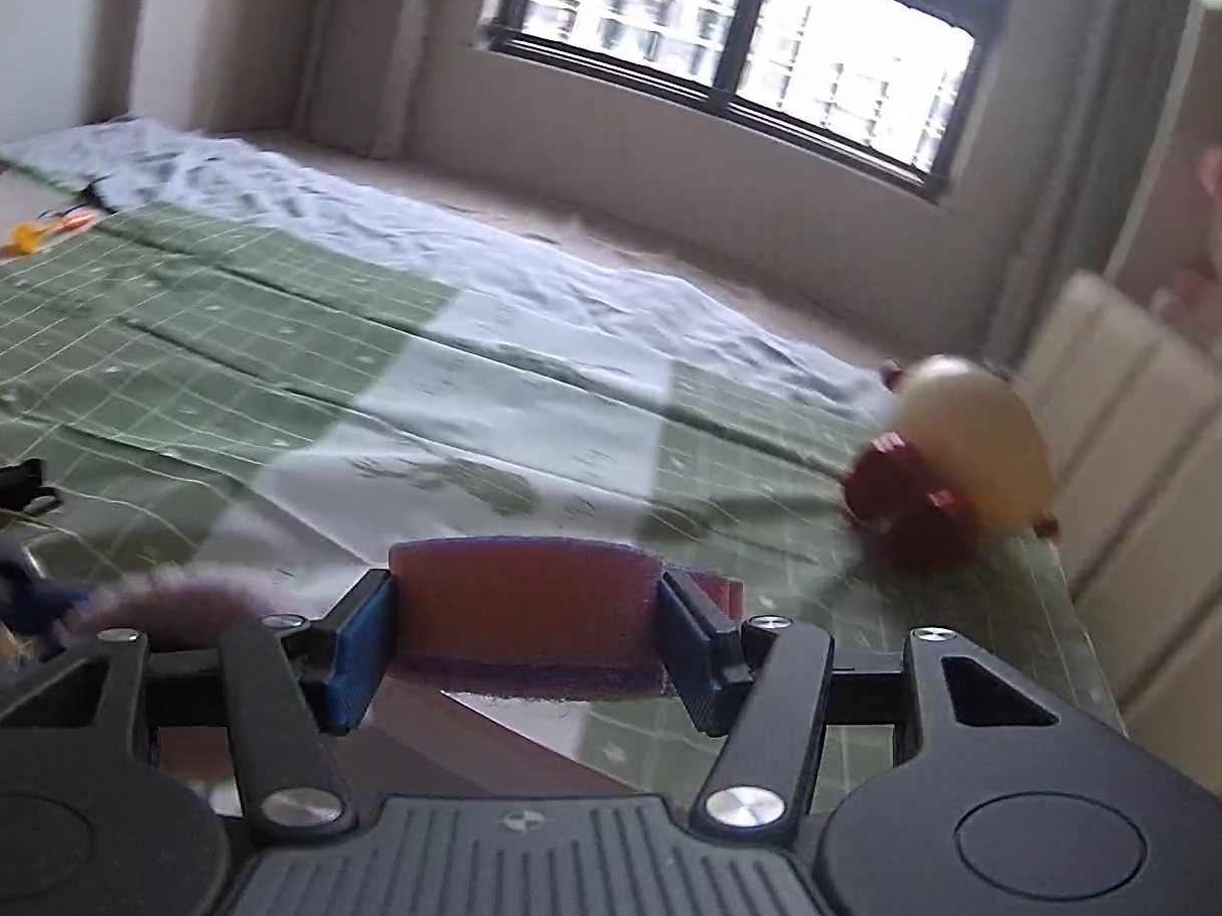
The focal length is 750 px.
Find a yellow toy. Give the pixel, then the depth in mm.
(968,453), 655 millimetres
longest dimension the red sponge block
Roughly is fine.
42 millimetres
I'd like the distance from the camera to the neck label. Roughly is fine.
can't see any neck label
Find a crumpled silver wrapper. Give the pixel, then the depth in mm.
not in view
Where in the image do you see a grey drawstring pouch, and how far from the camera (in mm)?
no grey drawstring pouch in this image
